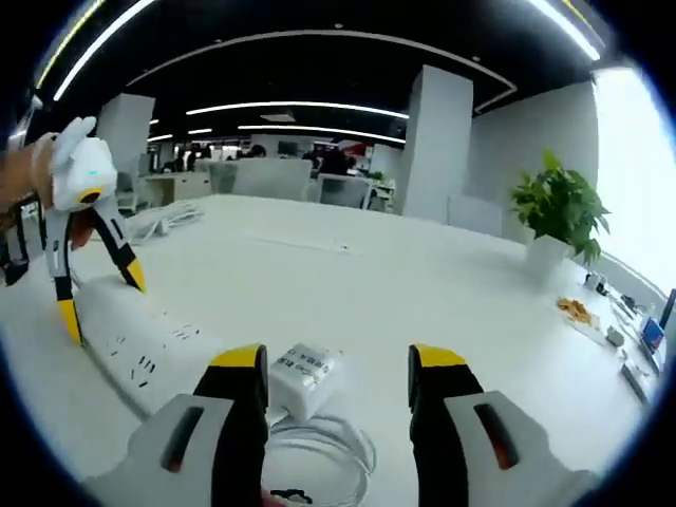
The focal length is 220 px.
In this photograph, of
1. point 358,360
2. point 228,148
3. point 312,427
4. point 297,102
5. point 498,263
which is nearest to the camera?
point 312,427

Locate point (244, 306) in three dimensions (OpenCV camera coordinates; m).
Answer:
(-0.102, 0.059, 0.226)

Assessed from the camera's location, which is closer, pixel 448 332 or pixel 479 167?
pixel 448 332

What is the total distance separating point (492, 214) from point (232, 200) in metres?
1.39

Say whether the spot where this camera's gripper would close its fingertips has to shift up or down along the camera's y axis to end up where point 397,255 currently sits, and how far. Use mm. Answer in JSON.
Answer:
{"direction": "up", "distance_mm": 51}

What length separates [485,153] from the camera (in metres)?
2.44

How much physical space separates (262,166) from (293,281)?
107.7 cm

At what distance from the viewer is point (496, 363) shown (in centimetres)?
17.0

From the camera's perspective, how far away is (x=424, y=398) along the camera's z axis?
0.06m

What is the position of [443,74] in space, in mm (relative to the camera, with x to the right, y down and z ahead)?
(1221, -2068, 1749)

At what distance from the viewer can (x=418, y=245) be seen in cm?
56.0

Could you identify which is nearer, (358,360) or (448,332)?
(358,360)

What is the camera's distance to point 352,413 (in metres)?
0.13

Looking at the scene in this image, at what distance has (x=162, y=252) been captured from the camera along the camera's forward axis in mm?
307

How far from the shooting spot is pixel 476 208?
108.7 cm

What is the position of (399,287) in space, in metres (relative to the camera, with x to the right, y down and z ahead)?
(0.091, 0.051, 0.318)

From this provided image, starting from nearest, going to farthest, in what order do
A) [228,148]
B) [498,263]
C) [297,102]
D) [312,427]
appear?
[312,427] → [498,263] → [297,102] → [228,148]

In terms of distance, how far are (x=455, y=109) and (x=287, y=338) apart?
2771mm

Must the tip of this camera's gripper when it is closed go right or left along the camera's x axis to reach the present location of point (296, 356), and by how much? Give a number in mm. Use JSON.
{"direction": "left", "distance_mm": 38}

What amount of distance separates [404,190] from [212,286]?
2504mm

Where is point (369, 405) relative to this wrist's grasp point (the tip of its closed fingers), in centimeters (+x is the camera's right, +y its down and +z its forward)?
(1.2, 5.5, 0.6)

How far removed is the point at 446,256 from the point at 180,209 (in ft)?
2.24

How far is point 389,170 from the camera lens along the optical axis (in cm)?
461.4

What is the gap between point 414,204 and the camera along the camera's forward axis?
2.36m

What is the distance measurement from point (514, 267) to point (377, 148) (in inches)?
182.79

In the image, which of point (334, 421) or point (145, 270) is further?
point (145, 270)

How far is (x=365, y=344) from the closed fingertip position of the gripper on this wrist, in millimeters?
79
